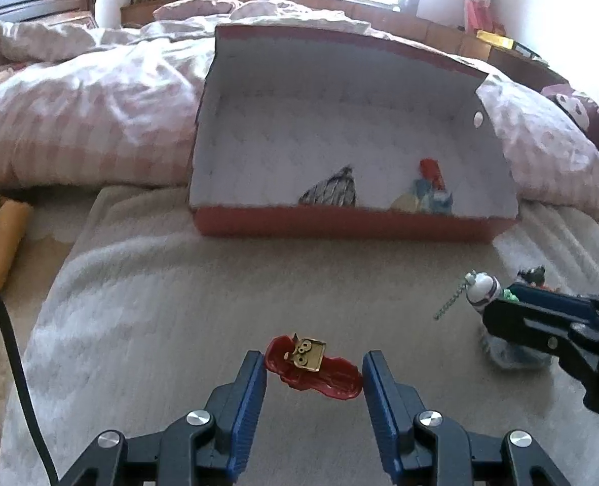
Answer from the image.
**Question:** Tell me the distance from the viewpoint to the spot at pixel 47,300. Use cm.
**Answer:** 17.5

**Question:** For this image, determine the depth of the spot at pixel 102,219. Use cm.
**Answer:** 24.3

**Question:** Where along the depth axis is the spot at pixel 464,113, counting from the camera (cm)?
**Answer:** 30.5

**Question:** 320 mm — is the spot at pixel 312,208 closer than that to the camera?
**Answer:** yes

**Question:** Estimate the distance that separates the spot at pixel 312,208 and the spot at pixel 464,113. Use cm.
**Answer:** 24.7

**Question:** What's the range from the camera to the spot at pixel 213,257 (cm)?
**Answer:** 21.9

